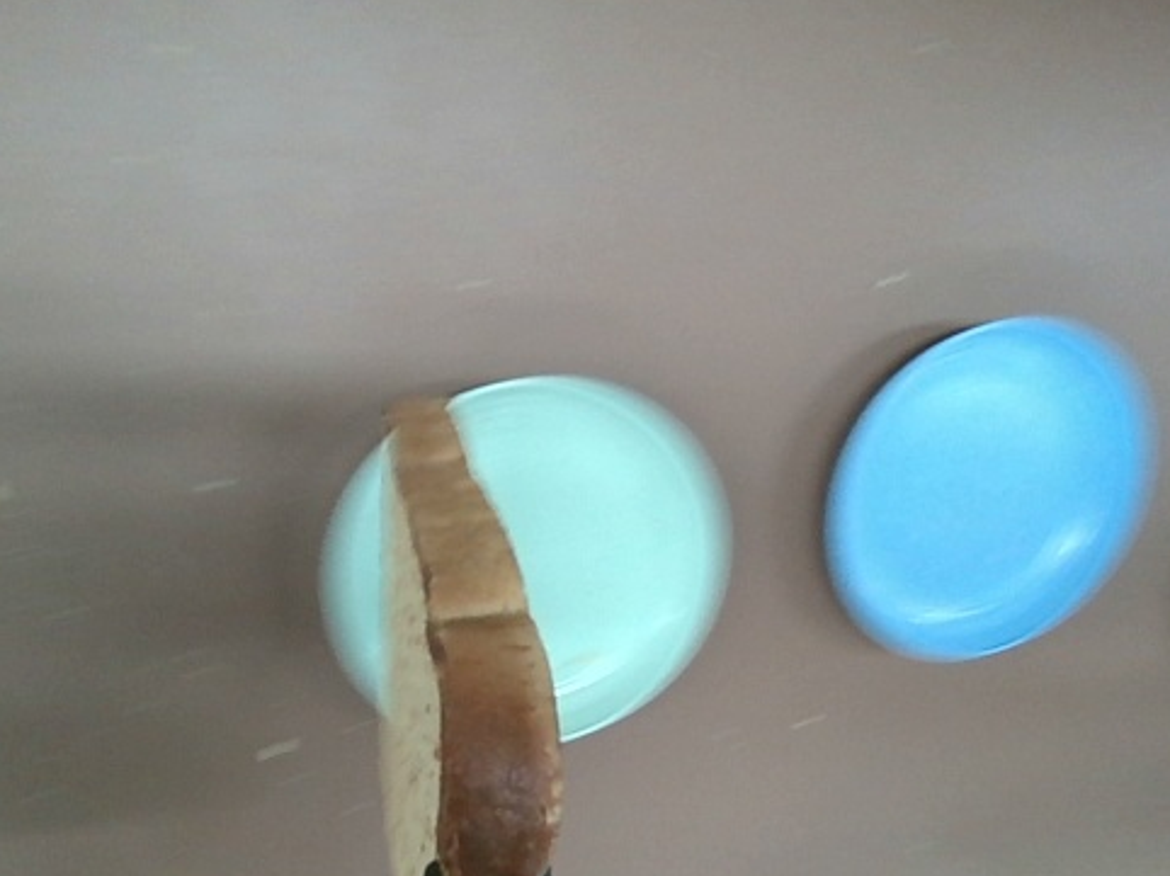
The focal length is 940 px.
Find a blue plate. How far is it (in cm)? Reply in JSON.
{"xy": [991, 476], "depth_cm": 53.7}
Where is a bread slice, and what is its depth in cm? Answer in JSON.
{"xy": [469, 724], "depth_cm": 13.9}
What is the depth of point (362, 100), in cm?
41.8
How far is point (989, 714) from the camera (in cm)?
60.2
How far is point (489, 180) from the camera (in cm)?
43.9
